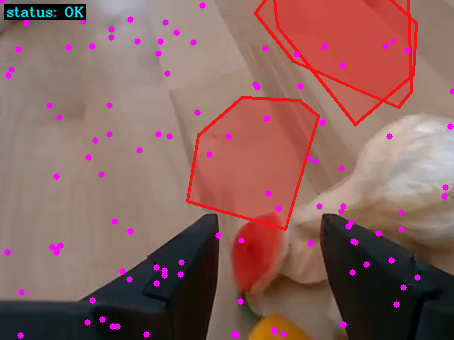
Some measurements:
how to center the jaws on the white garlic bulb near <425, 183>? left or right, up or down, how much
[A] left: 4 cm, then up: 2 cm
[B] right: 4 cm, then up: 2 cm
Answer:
B
